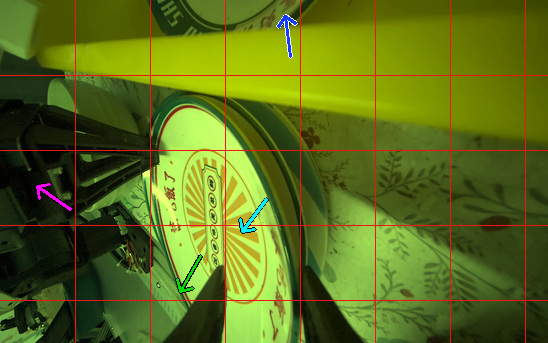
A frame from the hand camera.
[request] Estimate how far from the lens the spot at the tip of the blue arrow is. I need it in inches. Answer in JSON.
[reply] {"answer_in": 4.0}
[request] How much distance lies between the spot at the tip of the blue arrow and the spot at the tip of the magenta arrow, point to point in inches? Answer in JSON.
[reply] {"answer_in": 7.3}
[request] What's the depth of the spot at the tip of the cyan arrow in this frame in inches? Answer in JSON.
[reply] {"answer_in": 5.2}
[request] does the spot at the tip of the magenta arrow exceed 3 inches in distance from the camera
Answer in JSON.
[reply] {"answer": true}
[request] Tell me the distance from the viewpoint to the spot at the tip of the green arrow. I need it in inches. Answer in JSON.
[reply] {"answer_in": 8.0}
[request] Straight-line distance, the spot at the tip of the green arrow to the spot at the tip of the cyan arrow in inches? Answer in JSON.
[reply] {"answer_in": 5.2}
